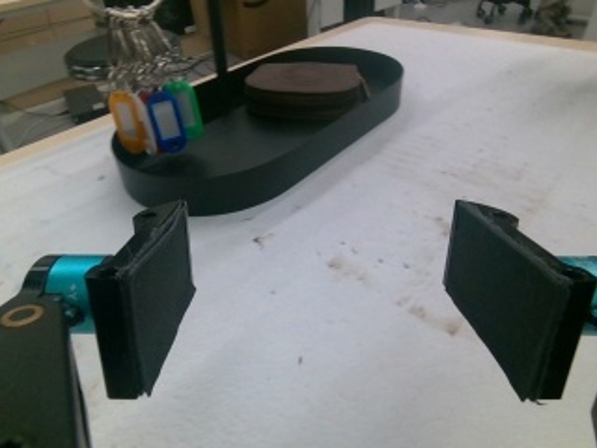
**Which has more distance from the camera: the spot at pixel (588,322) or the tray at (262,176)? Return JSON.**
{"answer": "tray at (262,176)"}

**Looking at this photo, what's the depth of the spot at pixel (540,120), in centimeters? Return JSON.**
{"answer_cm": 35.9}

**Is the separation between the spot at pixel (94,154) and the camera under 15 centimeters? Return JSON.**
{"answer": false}

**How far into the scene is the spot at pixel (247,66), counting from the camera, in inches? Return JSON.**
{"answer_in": 16.4}

